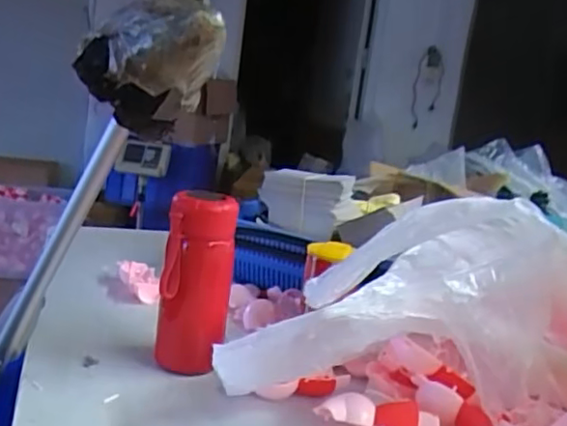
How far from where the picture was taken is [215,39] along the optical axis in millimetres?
443

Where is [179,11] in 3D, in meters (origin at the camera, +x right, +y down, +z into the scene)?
(-0.075, -0.146, 0.440)

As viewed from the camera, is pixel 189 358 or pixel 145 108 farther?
pixel 189 358

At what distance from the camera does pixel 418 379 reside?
589mm

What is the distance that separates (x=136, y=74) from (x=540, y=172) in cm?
102.0

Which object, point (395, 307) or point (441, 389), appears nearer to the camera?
point (395, 307)

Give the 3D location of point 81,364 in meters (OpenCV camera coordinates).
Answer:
(-0.203, 0.152, 0.620)

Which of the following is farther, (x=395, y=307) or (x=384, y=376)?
(x=384, y=376)

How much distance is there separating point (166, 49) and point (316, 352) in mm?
259

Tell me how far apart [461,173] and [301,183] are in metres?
0.459

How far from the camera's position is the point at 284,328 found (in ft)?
1.567

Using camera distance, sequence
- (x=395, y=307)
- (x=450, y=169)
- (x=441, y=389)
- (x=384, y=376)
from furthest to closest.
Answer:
(x=450, y=169)
(x=384, y=376)
(x=441, y=389)
(x=395, y=307)

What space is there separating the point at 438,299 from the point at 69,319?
463mm

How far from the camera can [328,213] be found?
0.873m

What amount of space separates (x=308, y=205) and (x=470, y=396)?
1.257 feet

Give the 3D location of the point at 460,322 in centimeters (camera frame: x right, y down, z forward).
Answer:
(13.9, 8.6, 49.2)

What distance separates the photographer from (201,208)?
23.75 inches

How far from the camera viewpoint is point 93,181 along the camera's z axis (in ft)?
1.871

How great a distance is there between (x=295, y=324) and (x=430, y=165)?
2.650 feet

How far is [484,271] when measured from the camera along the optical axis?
49.9 centimetres

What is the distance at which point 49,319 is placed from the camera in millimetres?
735

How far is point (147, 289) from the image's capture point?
0.816 metres

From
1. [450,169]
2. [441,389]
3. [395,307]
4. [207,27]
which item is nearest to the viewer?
[207,27]
